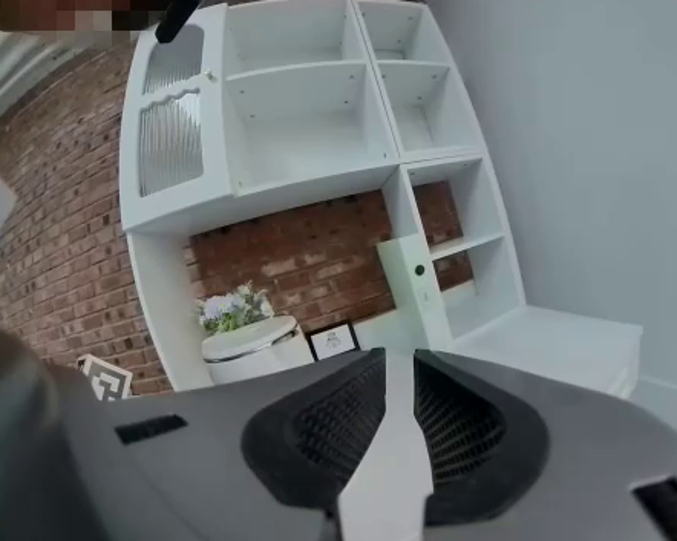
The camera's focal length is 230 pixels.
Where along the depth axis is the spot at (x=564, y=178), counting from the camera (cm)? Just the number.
55.6
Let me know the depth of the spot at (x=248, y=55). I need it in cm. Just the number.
68.0
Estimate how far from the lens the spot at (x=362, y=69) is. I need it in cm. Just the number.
53.4
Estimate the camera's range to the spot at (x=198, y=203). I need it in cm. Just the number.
49.3
